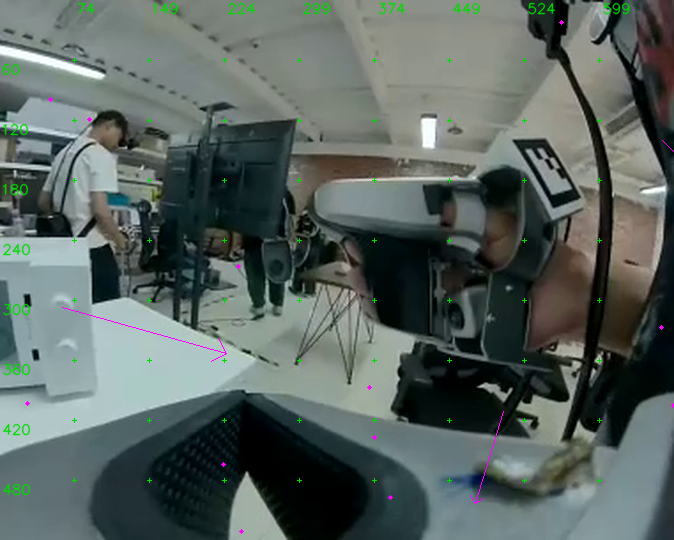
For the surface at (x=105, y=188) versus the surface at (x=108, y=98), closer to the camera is the surface at (x=105, y=188).
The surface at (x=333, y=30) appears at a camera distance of 2.03 metres.
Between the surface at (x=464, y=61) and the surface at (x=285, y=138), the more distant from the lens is the surface at (x=464, y=61).
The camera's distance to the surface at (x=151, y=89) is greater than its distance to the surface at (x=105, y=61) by 0.88 metres.
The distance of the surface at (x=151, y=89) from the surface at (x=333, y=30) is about 2.91 metres.
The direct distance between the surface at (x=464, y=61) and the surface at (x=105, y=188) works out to 3.37 metres.
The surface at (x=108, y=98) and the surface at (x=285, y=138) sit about 3.59 metres from each other.
